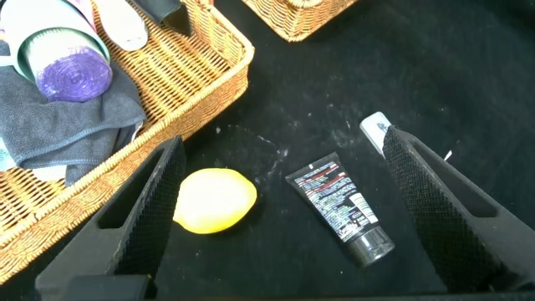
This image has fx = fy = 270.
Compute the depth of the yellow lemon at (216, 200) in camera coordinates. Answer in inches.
Approximately 10.3 in.

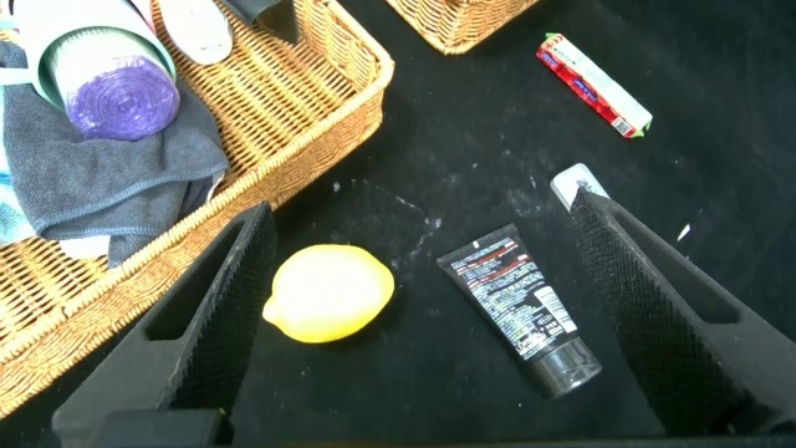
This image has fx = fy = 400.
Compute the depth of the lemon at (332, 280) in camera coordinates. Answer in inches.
Approximately 10.2 in.

